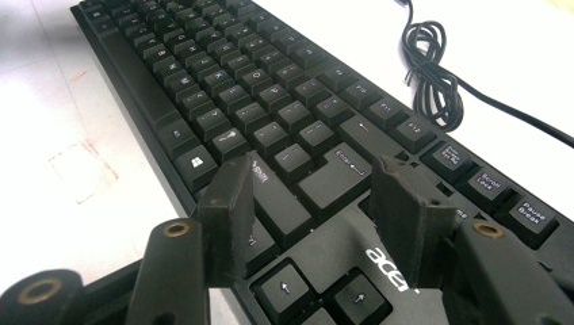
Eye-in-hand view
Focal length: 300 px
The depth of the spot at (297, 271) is 11.5 cm.
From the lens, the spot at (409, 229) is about 7.5 cm away.
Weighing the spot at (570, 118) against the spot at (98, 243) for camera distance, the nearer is the spot at (98, 243).
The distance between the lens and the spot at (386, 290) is 10.9 cm.
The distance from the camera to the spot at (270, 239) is 12.0 cm.
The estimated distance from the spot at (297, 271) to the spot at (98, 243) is 9.8 cm.
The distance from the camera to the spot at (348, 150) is 14.3 cm.
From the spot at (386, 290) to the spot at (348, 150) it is 6.3 cm.
